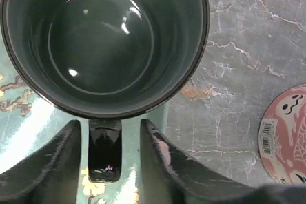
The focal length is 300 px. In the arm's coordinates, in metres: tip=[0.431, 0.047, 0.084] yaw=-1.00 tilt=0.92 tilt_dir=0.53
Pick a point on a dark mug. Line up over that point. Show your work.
Dark mug: pixel (104, 20)
Spot straight below the gripper: (109, 126)
Gap right in the picture ≈ -0.002 m
Gap up in the picture ≈ 0.058 m
Picture right, in the arm's axes = (cos(yaw), sin(yaw)) = (cos(-1.00), sin(-1.00)) = (0.540, -0.841)
Picture up, in the arm's axes = (-sin(yaw), cos(yaw)) = (0.841, 0.540)
Move = gap right · picture right + gap up · picture up = -0.002 · (0.540, -0.841) + 0.058 · (0.841, 0.540) = (0.048, 0.033) m
New position = tip + move = (0.431, 0.047) + (0.048, 0.033) = (0.479, 0.080) m
Length of the move = √(0.048² + 0.033²) = 0.058 m
Lined up before moving (within 0.02 m)? 0.058 ≥ 0.02, so no
